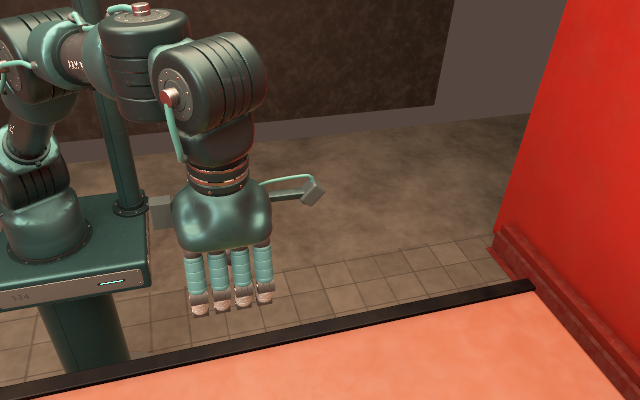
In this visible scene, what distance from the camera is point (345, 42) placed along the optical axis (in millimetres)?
3136

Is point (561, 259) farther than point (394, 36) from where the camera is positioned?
No

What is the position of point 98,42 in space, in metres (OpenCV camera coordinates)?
(-0.206, -0.146, 0.469)

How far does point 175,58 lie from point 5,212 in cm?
83.4

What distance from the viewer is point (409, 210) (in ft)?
8.552

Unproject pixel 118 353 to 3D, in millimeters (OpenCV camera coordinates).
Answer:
(-550, 419, 1379)

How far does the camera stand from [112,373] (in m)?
0.811

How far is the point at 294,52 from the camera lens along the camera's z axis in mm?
3078

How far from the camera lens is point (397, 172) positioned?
2.889 m

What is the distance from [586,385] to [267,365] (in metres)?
0.532

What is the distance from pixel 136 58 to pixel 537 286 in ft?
6.688

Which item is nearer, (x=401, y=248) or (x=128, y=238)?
(x=128, y=238)

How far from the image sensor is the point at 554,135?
1.990m

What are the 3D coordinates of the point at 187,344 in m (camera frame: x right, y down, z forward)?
(-0.494, 0.538, 1.881)

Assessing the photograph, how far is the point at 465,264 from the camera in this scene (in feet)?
7.527

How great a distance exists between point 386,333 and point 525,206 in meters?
1.543

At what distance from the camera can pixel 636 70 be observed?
1.603 metres

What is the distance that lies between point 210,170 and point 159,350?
158.3cm

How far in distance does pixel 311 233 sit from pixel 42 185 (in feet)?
4.999

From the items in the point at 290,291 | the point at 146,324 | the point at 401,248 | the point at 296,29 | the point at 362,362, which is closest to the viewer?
the point at 362,362

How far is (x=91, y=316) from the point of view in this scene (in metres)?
1.239

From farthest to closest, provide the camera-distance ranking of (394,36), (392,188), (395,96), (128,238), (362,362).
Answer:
(395,96), (394,36), (392,188), (128,238), (362,362)

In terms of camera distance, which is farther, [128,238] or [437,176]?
[437,176]
